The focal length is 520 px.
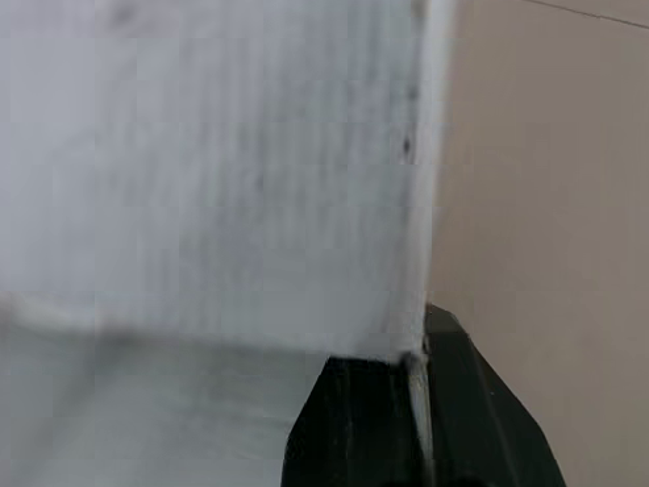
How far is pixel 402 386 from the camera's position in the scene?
69mm

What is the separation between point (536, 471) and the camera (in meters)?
0.058

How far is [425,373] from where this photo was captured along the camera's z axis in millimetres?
69

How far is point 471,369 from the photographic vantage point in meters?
0.069

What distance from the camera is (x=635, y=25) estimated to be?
0.189 meters
